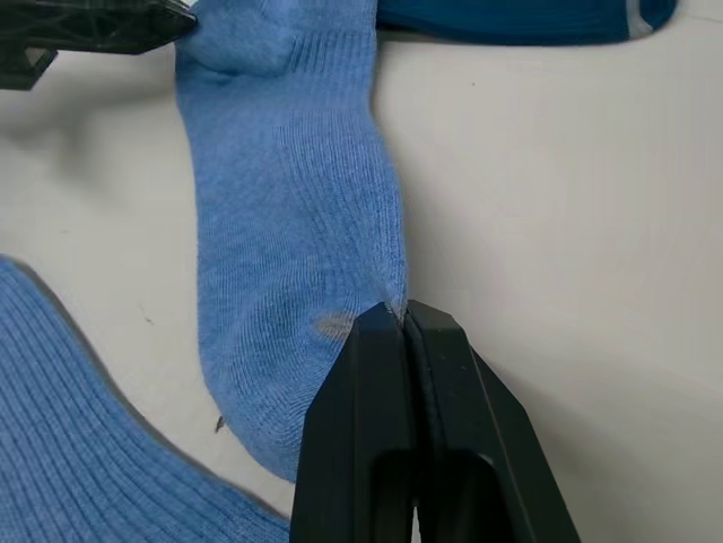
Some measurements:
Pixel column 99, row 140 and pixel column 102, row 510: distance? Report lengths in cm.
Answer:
About 16.7 centimeters.
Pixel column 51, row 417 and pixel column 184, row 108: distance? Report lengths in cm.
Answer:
About 13.2 centimeters.
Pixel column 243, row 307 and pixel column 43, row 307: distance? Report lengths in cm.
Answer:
About 8.3 centimeters.
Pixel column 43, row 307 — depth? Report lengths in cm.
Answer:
Its depth is about 15.2 centimeters.
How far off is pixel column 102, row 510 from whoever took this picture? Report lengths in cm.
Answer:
It's 11.3 centimeters away.
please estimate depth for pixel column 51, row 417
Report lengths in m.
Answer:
Depth: 0.129 meters.
